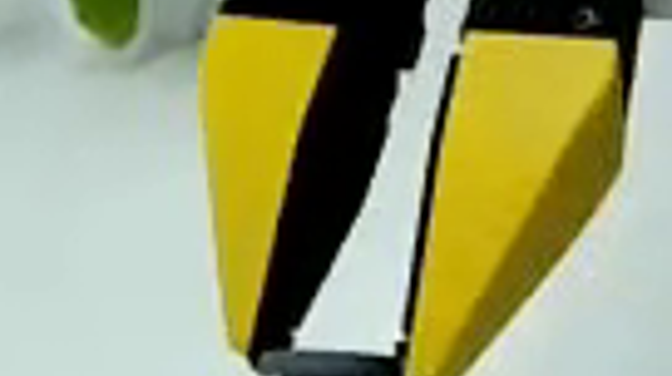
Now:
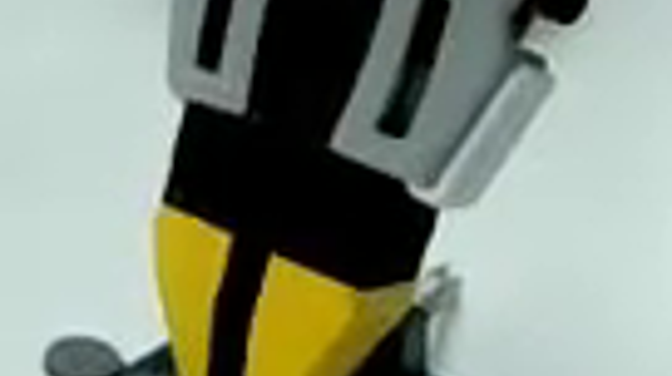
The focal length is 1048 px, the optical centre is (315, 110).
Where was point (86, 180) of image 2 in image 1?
out of view
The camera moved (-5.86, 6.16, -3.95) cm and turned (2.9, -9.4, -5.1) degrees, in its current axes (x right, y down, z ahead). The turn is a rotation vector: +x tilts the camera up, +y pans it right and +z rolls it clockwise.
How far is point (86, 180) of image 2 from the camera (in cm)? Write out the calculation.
In image 1: out of view, so can't triangulate
Estimated depth ≈ 48.5 cm
